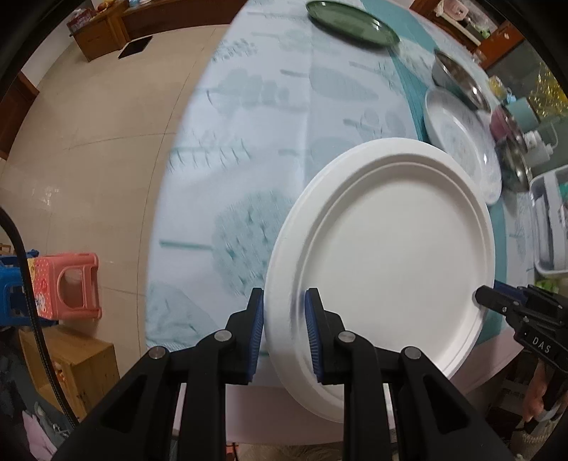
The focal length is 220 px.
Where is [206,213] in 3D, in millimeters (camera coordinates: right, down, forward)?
(-60, -21, 163)

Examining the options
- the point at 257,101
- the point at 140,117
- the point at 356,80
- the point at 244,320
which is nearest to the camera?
the point at 244,320

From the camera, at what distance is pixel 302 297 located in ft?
0.40

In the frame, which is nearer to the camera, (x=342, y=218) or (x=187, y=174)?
(x=342, y=218)

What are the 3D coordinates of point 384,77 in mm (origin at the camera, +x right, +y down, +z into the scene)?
(140, -226, 216)

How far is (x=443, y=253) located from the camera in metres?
0.14

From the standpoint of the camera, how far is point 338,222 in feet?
0.42

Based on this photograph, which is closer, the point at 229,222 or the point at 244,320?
the point at 244,320

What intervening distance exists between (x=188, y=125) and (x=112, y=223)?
39.44 inches

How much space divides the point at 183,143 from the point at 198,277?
0.12m

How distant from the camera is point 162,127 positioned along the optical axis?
91.3 centimetres

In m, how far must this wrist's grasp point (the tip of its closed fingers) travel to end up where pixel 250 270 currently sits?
0.04

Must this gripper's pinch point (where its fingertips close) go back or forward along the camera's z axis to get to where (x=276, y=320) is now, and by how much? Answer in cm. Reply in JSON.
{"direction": "back", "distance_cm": 1.8}

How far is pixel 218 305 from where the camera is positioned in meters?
0.16

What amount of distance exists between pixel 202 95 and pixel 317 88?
0.12 meters

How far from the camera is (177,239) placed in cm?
15.7

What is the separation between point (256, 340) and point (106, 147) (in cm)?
137.9

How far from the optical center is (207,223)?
0.531ft

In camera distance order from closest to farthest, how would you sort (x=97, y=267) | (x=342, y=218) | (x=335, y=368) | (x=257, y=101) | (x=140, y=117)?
(x=335, y=368) < (x=342, y=218) < (x=257, y=101) < (x=97, y=267) < (x=140, y=117)

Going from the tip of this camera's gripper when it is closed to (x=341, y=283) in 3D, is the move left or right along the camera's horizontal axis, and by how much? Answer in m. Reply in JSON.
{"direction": "right", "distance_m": 0.036}

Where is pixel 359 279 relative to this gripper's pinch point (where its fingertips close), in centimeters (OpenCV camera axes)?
(4.8, -1.0, 0.0)

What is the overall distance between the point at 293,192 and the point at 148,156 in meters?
1.06

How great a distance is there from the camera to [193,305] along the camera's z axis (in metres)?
0.15

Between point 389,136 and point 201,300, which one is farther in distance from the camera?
point 389,136

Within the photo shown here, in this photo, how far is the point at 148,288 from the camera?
0.15m

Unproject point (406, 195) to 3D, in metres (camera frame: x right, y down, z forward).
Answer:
(0.089, -0.032, 0.137)

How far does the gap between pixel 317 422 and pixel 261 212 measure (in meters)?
0.20
